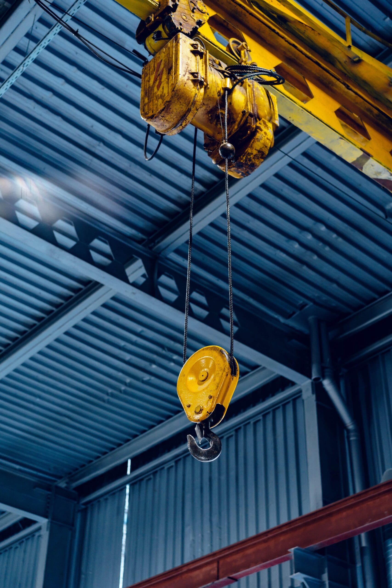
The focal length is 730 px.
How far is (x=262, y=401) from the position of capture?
34.9 feet

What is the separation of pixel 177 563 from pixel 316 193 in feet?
19.8

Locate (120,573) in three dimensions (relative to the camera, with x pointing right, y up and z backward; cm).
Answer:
(-122, -454, -1188)

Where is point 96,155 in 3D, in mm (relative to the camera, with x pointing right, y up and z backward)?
(-1104, 1538, -8102)

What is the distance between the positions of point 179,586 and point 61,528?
7.36 m

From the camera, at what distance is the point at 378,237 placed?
8781 mm

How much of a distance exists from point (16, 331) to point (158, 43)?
656 cm

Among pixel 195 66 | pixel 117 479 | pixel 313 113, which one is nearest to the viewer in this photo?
pixel 195 66

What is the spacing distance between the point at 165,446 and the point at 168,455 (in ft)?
0.85

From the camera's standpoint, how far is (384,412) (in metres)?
9.15

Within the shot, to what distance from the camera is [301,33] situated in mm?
5812

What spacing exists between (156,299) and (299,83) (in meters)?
3.61

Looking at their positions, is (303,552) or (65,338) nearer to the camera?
(303,552)

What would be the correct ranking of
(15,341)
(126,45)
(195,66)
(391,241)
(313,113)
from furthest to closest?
(15,341), (391,241), (126,45), (313,113), (195,66)

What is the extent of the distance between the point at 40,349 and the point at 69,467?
3922 mm

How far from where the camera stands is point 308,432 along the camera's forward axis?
30.7ft

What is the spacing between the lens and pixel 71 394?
11.7m

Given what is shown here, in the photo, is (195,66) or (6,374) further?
(6,374)

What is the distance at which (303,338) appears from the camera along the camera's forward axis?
10.3 metres

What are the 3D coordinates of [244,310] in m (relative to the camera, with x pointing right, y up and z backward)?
(0.62, -0.21, -9.45)

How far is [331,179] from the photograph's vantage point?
26.7ft

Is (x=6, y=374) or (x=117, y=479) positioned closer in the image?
(x=6, y=374)

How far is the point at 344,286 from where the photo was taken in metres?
9.48
